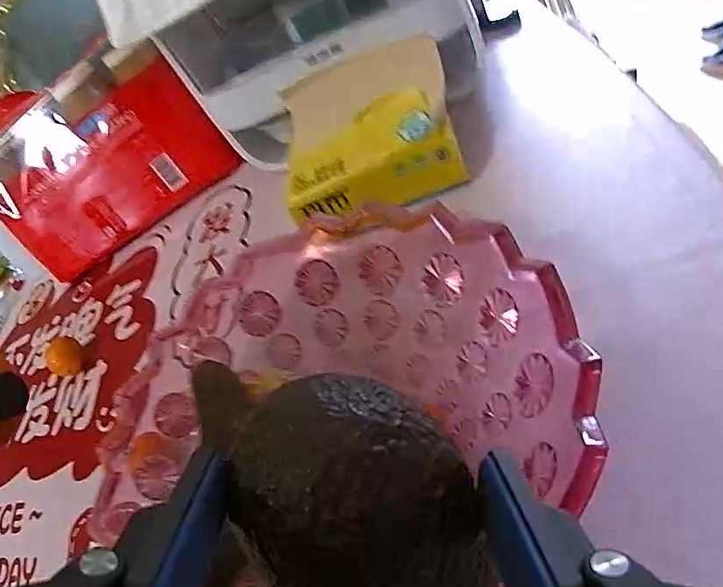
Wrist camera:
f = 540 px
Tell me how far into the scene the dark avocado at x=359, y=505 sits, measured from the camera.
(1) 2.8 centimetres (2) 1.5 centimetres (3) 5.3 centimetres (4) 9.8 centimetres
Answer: (4) 9.8 centimetres
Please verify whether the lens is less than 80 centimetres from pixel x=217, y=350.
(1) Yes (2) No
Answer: (1) Yes
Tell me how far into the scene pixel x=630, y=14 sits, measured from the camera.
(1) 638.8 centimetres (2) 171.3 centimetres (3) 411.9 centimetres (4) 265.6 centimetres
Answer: (2) 171.3 centimetres
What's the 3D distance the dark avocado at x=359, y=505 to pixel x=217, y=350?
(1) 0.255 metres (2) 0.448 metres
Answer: (1) 0.255 metres
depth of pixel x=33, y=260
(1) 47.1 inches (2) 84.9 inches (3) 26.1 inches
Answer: (3) 26.1 inches
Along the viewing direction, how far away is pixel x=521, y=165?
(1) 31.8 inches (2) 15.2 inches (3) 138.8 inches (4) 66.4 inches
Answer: (2) 15.2 inches
